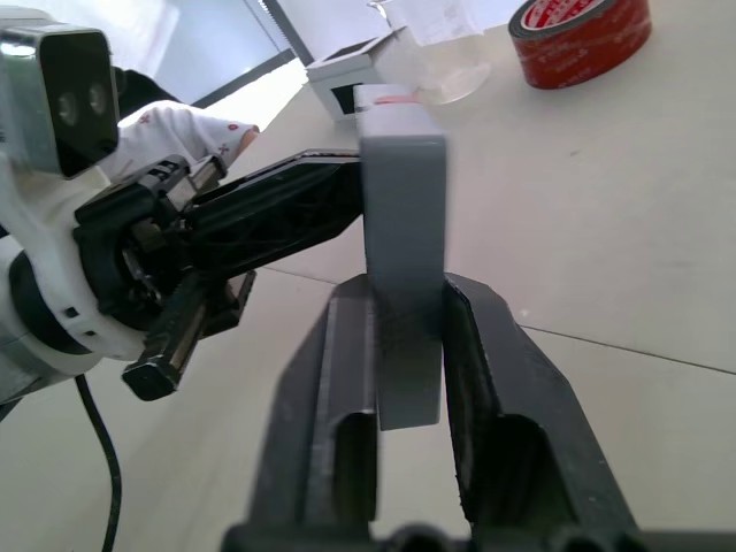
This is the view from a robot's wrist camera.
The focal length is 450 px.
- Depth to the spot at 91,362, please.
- Around 181 millimeters
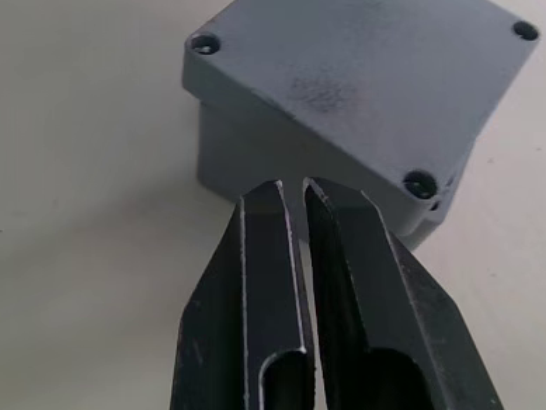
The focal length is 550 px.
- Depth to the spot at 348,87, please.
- Around 133 millimeters
